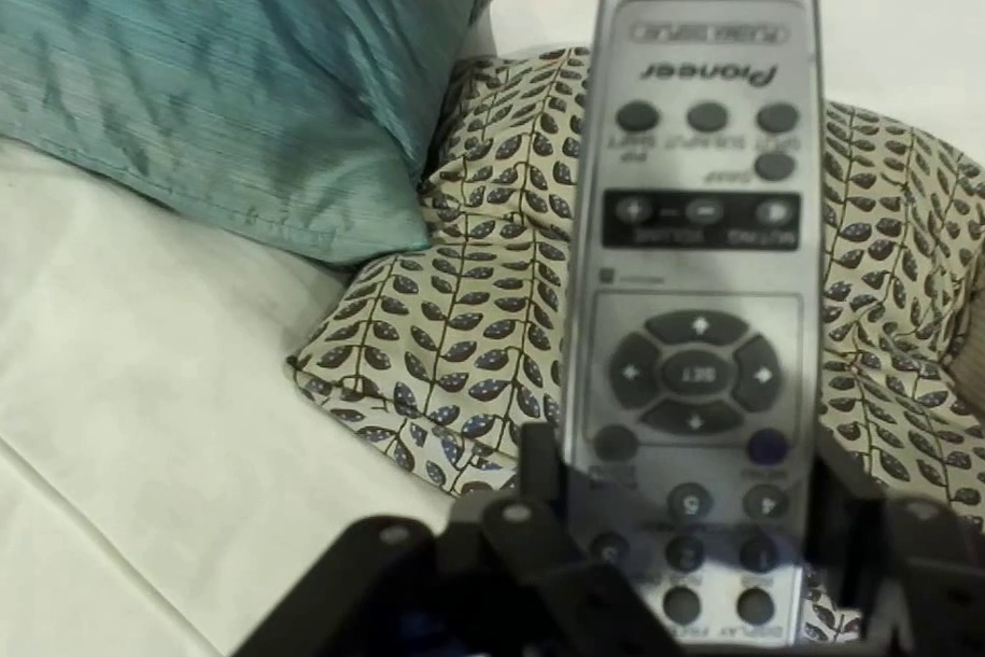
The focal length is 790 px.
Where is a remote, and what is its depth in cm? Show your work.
Location: (700, 270)
Opposite edges: (566, 314), (819, 325)
Size in pixels = √((819 - 566)² + (325 - 314)²) = 253 px
True size ≈ 4.5 cm
Depth = focal length × true size / size in pixels = 790 × 4.5 / 253 = 14.1 cm
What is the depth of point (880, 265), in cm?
50.4
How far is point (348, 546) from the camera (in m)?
0.114
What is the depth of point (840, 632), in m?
0.454
